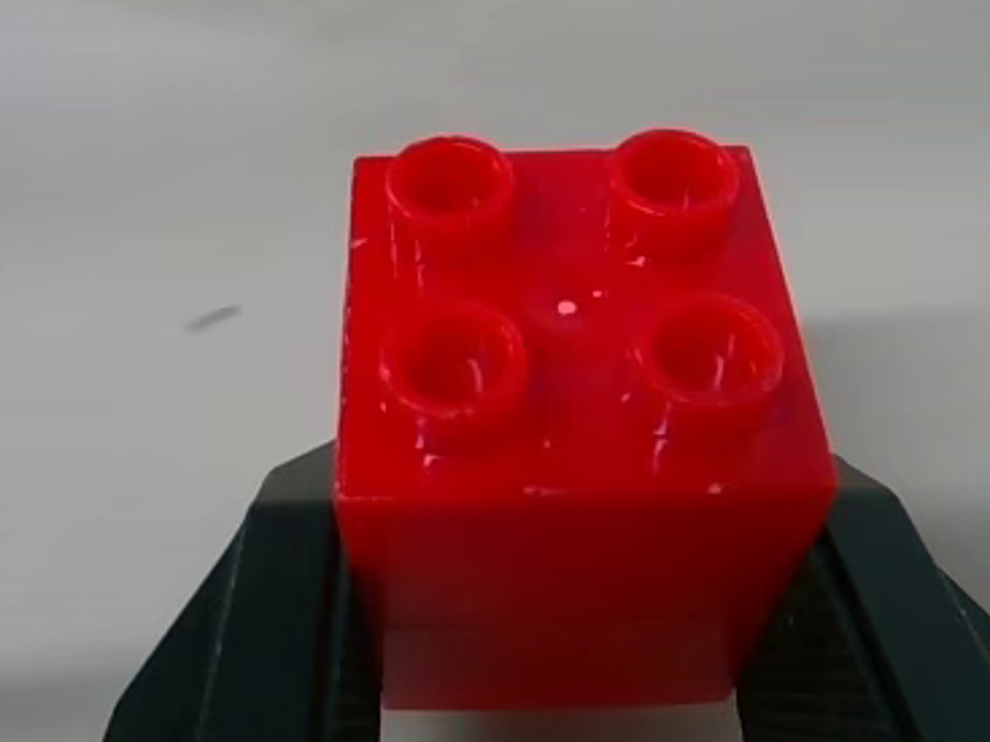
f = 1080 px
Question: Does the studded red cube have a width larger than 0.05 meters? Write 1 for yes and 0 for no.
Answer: 0

